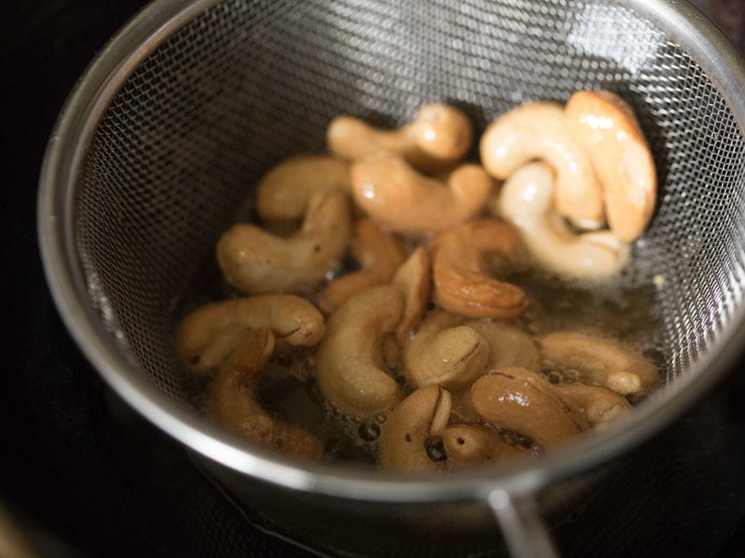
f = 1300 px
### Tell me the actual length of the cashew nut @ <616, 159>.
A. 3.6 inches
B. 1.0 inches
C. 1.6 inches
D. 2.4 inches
B

